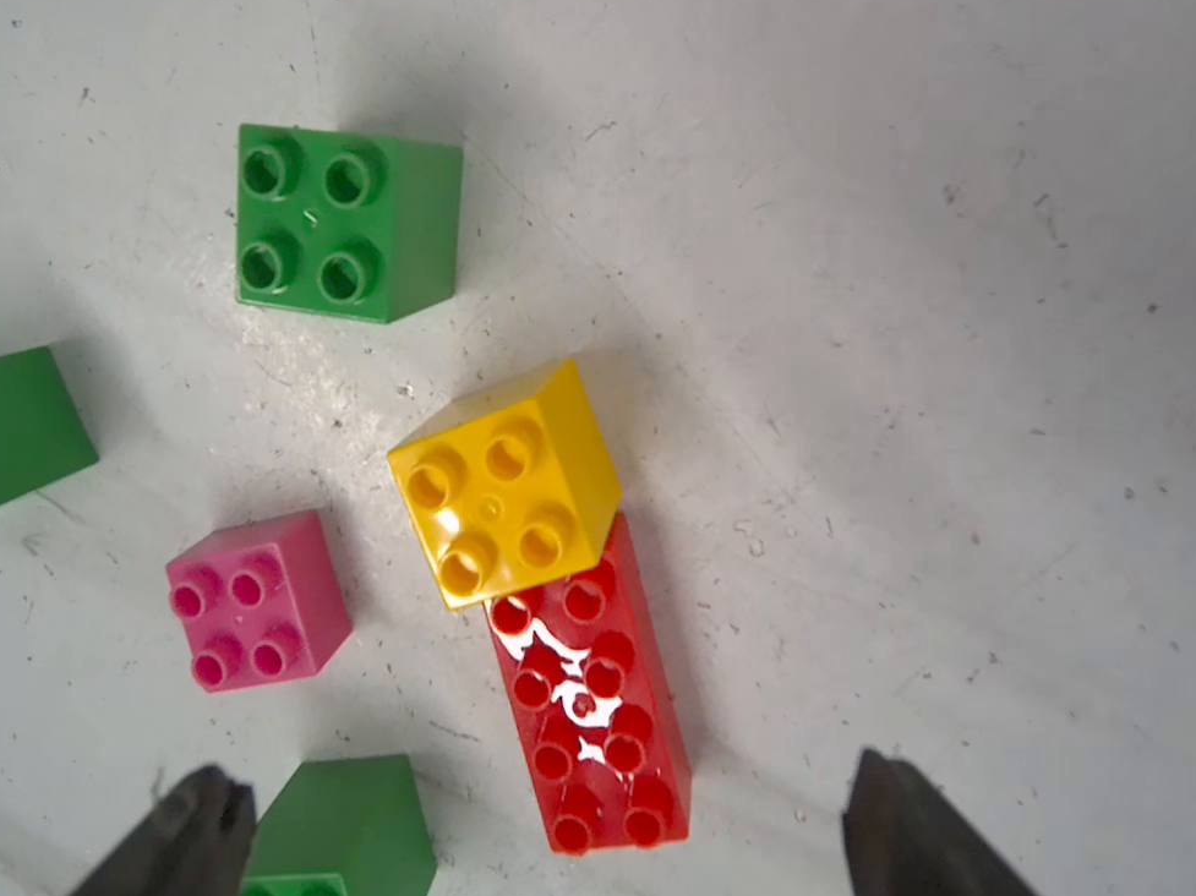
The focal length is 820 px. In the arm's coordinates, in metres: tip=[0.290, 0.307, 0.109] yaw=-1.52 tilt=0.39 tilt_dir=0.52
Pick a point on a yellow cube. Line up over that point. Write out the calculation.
Yellow cube: at (506, 475)
Going straight down, the gripper lands at: (618, 562)
Offset right in the picture: about -0.019 m
Offset up in the picture: about 0.021 m
Picture right, in the arm's axes = (cos(yaw), sin(yaw)) = (cos(-1.52), sin(-1.52)) = (0.051, -0.999)
Picture up, in the arm's axes = (-sin(yaw), cos(yaw)) = (0.999, 0.051)
Move = offset right * picture right + offset up * picture up = -0.019 * (0.051, -0.999) + 0.021 * (0.999, 0.051) = (0.020, 0.020) m
New position = tip + move = (0.290, 0.307) + (0.020, 0.020) = (0.310, 0.327) m
Distance to move = sqrt(0.020^2 + 0.020^2) = 0.028 m
Lined up already (within 0.02 m)? 0.028 >= 0.02, so no
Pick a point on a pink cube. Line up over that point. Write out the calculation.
Pink cube: at (252, 582)
Going straight down, the gripper lands at: (618, 562)
Offset right in the picture: about -0.085 m
Offset up in the picture: about -0.013 m
Picture right, in the arm's axes = (cos(yaw), sin(yaw)) = (cos(-1.52), sin(-1.52)) = (0.051, -0.999)
Picture up, in the arm's axes = (-sin(yaw), cos(yaw)) = (0.999, 0.051)
Move = offset right * picture right + offset up * picture up = -0.085 * (0.051, -0.999) + (-0.013) * (0.999, 0.051) = (-0.017, 0.084) m
New position = tip + move = (0.290, 0.307) + (-0.017, 0.084) = (0.273, 0.391) m
Distance to move = sqrt((-0.017)^2 + 0.084^2) = 0.086 m
Lined up already (within 0.02 m)? 0.086 >= 0.02, so no
